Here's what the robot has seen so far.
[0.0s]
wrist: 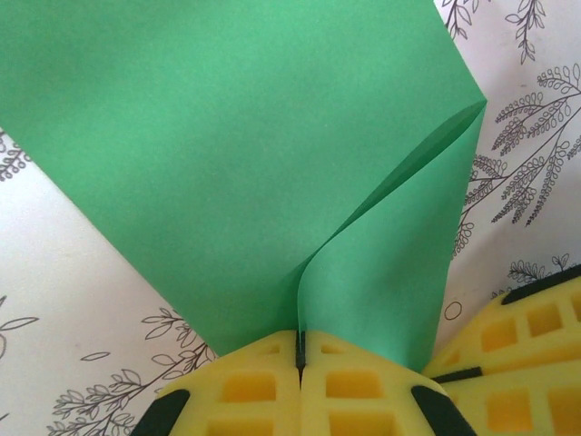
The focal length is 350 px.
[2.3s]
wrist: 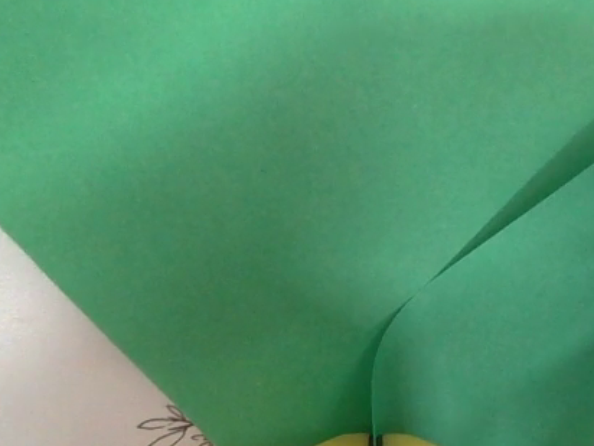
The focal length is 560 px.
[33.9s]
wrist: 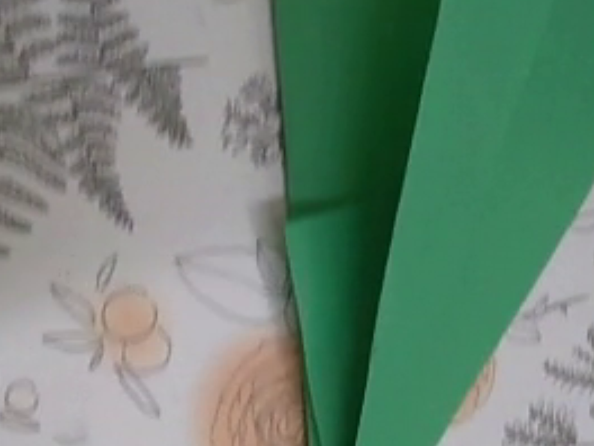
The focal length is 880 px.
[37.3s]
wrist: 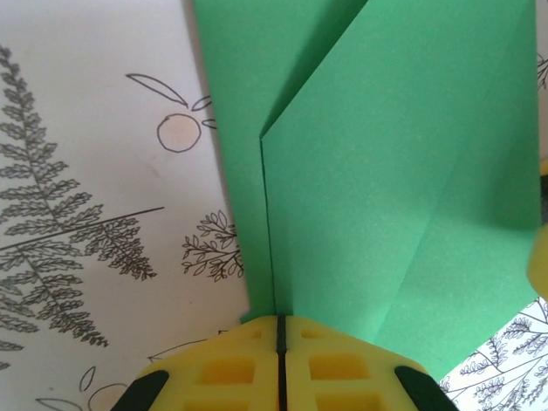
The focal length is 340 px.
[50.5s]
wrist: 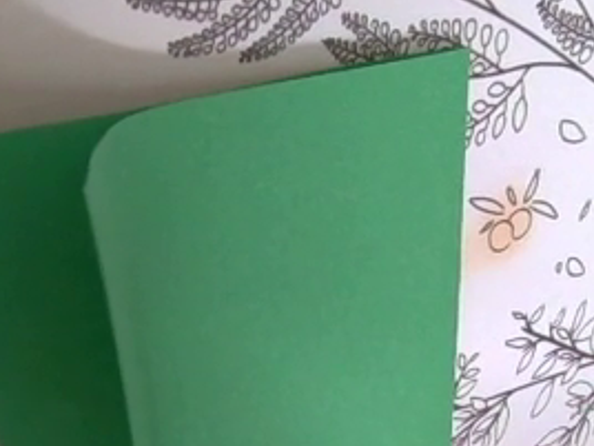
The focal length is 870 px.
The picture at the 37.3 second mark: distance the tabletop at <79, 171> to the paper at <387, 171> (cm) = 6.8
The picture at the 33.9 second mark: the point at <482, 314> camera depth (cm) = 20.5
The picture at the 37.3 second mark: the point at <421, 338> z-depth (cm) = 10.9
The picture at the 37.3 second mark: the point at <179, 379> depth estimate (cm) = 6.0
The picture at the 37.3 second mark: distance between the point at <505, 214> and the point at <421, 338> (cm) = 4.7
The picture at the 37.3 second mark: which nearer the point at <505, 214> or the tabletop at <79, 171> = tabletop at <79, 171>
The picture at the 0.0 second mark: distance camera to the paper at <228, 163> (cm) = 8.2
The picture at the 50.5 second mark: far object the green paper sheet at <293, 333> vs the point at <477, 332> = point at <477, 332>
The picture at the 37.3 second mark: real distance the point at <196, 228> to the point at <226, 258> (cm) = 1.1
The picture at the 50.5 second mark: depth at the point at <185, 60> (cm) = 9.8
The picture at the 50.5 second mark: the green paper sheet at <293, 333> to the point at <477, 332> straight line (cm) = 3.9
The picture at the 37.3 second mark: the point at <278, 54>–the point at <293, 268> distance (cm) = 5.0
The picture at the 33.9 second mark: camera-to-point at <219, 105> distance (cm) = 17.3
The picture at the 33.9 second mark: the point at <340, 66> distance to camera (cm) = 18.3
